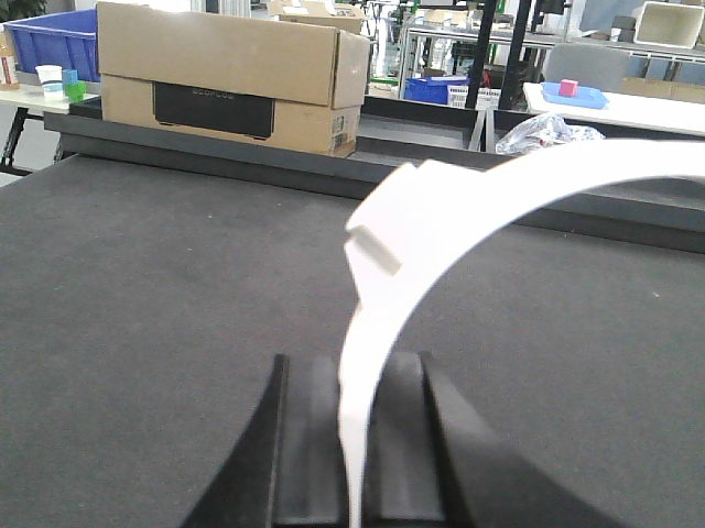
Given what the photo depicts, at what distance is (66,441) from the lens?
1.578 feet

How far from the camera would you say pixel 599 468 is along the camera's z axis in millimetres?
500

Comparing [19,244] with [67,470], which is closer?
[67,470]

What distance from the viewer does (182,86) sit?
101.2 cm

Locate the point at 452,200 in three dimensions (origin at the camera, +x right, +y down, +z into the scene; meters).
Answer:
(0.018, -0.008, 0.099)

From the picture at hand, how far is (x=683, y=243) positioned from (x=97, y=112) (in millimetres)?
1377

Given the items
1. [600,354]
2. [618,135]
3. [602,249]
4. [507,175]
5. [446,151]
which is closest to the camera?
[507,175]

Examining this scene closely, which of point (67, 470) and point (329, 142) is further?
point (329, 142)

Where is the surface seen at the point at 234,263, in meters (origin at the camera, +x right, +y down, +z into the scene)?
(-0.168, 0.023, 0.772)

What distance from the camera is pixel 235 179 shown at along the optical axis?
1.040 m

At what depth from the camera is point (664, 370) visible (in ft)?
2.069

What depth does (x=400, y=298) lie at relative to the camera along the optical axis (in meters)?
0.098

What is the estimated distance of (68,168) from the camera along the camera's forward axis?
1.037 metres

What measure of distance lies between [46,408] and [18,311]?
7.10 inches

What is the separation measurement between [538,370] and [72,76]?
57.82 inches

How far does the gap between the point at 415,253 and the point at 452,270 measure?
70.9cm

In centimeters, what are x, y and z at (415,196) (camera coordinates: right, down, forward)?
(1.2, -1.0, 10.3)

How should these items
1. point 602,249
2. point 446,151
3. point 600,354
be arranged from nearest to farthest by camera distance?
point 600,354 < point 602,249 < point 446,151

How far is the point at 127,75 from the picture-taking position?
40.36 inches

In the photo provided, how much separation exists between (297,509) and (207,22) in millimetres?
1011

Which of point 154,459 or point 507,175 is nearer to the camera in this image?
point 507,175

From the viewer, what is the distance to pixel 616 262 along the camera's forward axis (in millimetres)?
852

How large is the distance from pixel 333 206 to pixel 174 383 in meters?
0.485
